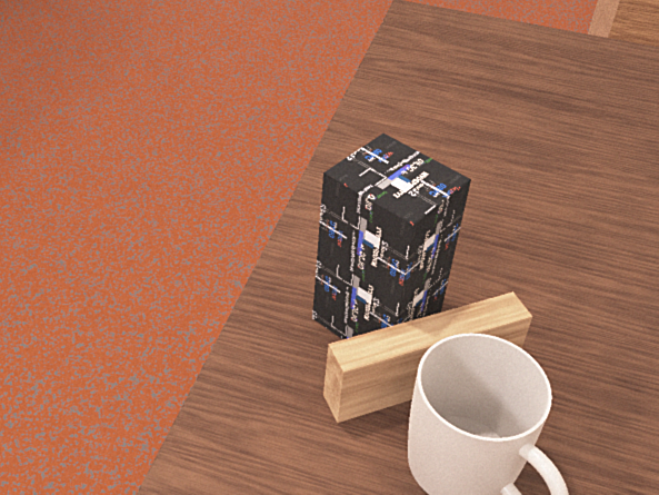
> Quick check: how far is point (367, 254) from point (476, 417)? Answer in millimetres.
145mm
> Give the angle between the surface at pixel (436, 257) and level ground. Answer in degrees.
90 deg
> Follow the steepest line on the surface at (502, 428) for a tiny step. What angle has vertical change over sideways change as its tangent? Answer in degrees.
83 deg
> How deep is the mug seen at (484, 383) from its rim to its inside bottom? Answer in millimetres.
84mm
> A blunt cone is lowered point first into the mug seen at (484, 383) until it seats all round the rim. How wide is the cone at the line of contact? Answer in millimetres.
80mm
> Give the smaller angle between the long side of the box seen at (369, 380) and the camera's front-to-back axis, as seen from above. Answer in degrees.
63 deg
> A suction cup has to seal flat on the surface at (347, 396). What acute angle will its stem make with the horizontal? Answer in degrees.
0 deg
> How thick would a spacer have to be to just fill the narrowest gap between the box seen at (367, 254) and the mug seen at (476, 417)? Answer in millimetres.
47mm
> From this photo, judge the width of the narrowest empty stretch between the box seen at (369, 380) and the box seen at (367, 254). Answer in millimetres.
4mm
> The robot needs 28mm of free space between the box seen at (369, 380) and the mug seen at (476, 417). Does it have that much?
no
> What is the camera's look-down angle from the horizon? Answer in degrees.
43 deg
